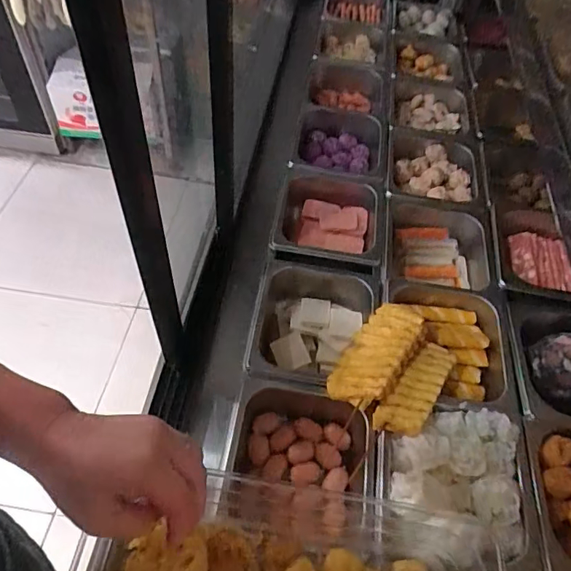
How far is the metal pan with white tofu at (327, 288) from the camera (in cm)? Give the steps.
Edges: (262, 279), (378, 301)
Actual span ≈ 15.5 cm
Span in the image = sqrt((378 - 262)^2 + (301 - 279)^2) = 118 px
Focal length ≈ 490 px
Distance from the camera = focal length * actual span / span in the image = 490 * 15.5 / 118 = 64.4 cm
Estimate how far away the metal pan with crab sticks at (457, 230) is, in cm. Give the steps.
Edges: (386, 244), (486, 244)
Actual span ≈ 15.2 cm
Span in the image = 486 - 386 = 100 px
Distance from the camera = focal length * actual span / span in the image = 490 * 15.2 / 100 = 74.5 cm
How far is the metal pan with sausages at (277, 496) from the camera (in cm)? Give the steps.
Edges: (228, 445), (372, 485)
Actual span ≈ 16.0 cm
Span in the image = sqrt((372 - 228)^2 + (485 - 445)^2) = 149 px
Distance from the camera = focal length * actual span / span in the image = 490 * 16.0 / 149 = 52.6 cm
